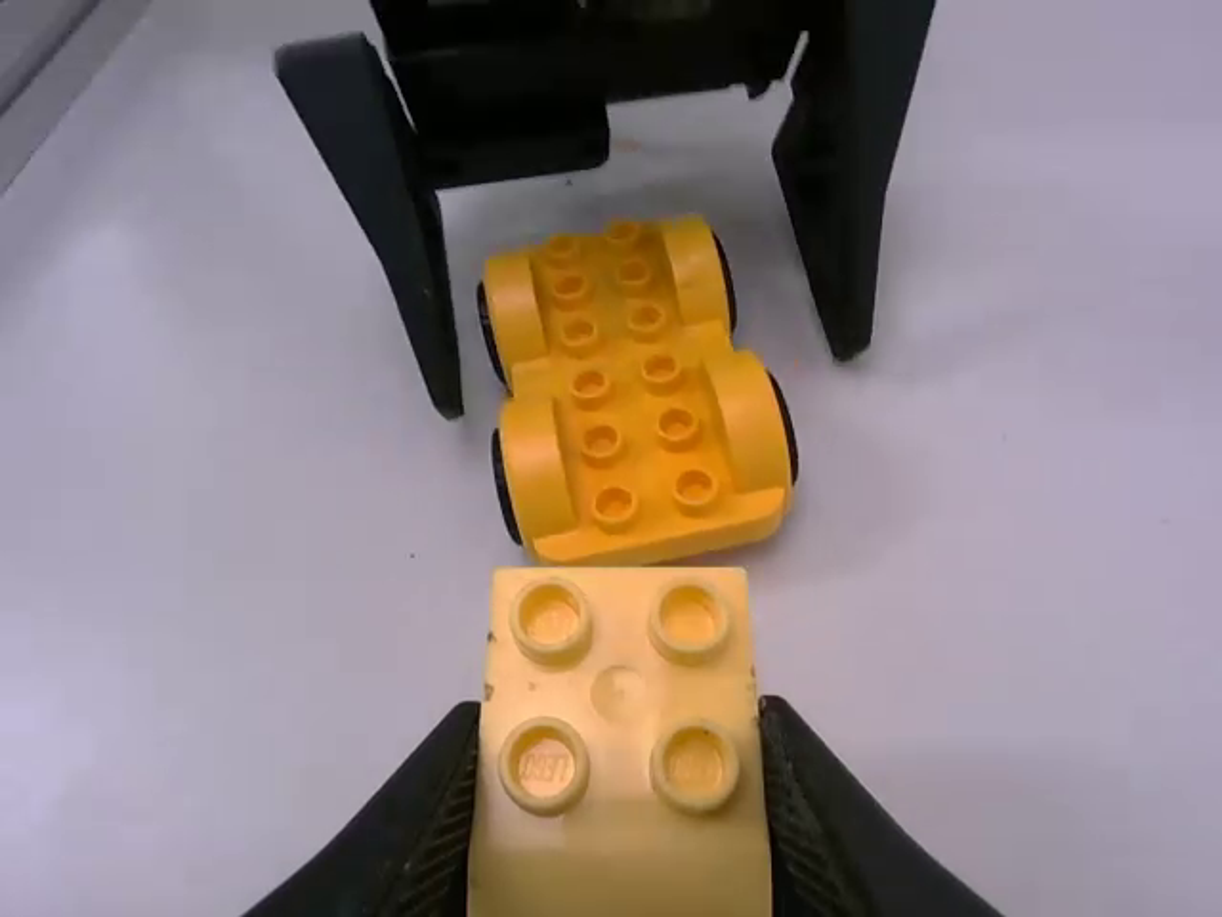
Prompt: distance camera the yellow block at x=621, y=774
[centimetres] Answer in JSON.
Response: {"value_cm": 8.3}

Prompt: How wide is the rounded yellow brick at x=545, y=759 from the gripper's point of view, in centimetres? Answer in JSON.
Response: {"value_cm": 1.0}

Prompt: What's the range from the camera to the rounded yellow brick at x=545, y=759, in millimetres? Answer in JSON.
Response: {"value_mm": 83}

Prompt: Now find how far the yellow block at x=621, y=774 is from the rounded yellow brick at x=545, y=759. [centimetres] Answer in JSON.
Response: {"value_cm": 0.9}

